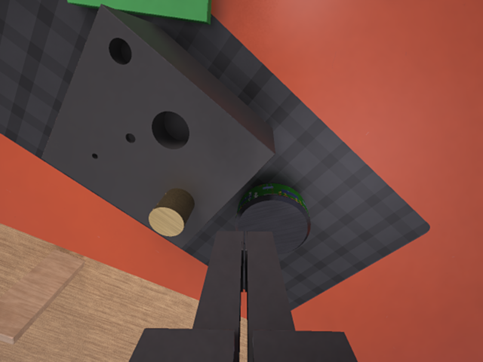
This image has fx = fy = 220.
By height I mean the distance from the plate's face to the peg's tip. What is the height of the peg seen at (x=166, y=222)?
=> approx. 1.1 inches
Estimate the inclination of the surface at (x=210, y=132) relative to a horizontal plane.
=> approx. 0°
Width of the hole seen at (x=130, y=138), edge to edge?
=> approx. 0.3 inches
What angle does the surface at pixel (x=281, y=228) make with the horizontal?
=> approx. 0°
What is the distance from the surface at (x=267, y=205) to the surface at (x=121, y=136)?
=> approx. 5.9 inches
